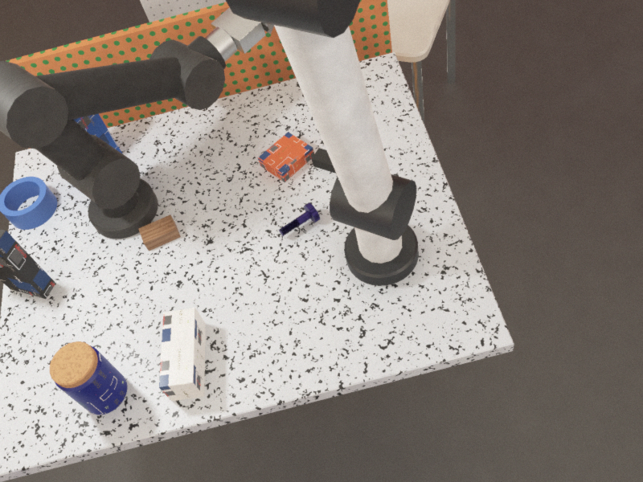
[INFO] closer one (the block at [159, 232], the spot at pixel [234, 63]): The block at [159, 232]
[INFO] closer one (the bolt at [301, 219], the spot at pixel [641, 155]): The bolt at [301, 219]
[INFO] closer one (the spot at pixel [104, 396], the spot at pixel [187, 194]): The spot at pixel [104, 396]
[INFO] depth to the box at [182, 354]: 1.1 meters
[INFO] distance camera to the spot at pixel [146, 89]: 1.2 meters
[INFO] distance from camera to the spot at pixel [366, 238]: 1.1 meters
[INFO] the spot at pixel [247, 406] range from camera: 1.1 meters
